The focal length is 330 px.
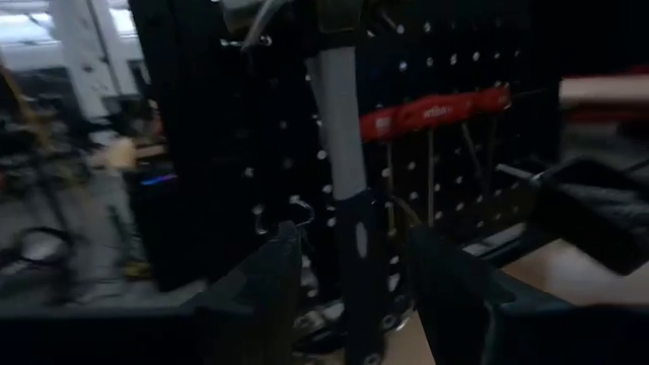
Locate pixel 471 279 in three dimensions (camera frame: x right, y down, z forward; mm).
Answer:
(31, 20, 69)

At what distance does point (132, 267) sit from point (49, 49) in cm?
271.5

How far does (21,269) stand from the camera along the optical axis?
217.3 centimetres

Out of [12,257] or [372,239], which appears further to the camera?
[12,257]

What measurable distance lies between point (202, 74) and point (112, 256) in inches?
101.89

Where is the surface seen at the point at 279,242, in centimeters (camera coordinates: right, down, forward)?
(-1.3, 1.6, 9.1)

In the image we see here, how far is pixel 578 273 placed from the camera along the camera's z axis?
37.1 cm

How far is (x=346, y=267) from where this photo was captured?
22.5cm

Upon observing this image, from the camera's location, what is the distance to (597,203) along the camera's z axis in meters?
0.320

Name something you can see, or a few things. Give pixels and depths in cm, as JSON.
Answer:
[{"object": "black handle", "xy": [357, 253], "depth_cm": 22.1}]

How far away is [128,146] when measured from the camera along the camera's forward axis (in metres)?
1.951

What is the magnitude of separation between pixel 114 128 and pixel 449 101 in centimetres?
261.9

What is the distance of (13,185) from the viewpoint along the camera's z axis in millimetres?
2333

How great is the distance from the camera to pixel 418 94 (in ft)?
1.052

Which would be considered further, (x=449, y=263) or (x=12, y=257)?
(x=12, y=257)

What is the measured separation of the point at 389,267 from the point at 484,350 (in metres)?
0.285

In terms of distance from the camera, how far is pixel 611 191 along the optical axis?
1.096ft

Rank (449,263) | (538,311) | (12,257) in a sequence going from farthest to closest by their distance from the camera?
1. (12,257)
2. (449,263)
3. (538,311)
